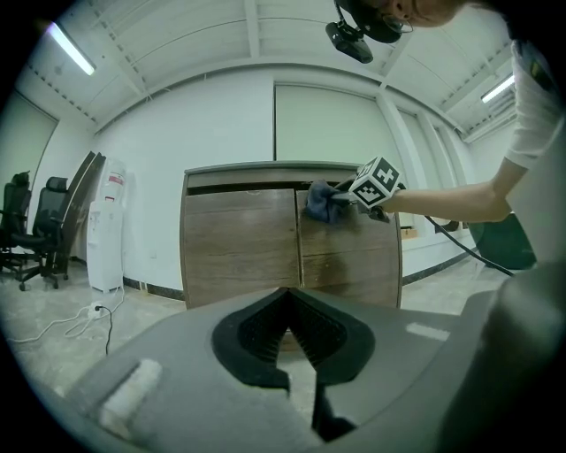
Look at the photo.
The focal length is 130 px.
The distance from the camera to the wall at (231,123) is 1.022 metres.
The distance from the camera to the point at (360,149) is 1.207 metres.
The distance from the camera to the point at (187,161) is 0.963 metres.
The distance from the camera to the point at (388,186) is 0.212 metres.
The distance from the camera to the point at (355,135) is 1.226 metres.
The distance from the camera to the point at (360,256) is 0.376 metres.
